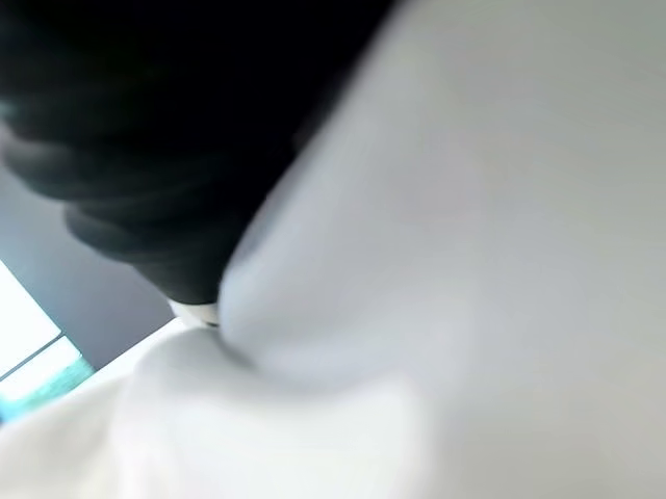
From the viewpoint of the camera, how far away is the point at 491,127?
3.16 inches

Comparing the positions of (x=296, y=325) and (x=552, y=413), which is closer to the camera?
(x=552, y=413)

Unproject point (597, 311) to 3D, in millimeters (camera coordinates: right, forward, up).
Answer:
(64, 73, -12)

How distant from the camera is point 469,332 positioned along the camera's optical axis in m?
0.09

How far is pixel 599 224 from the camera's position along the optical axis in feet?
0.24

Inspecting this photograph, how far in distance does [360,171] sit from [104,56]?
0.07 m

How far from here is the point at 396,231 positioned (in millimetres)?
93

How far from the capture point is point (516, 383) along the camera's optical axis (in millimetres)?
80

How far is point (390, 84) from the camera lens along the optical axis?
0.287ft

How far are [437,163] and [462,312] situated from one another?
0.136ft

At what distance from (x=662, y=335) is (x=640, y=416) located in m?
0.02

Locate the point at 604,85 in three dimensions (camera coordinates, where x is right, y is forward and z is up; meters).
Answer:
(0.062, 0.068, 0.039)

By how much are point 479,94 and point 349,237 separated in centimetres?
5.1

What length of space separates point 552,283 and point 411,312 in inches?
1.40

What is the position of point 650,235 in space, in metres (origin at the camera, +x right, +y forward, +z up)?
(0.072, 0.068, 0.006)

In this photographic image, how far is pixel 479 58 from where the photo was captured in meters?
0.08

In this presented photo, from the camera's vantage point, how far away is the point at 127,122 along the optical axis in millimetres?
79

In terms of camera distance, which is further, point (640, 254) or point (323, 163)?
point (323, 163)

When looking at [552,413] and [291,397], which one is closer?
[552,413]

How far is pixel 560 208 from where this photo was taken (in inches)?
2.97
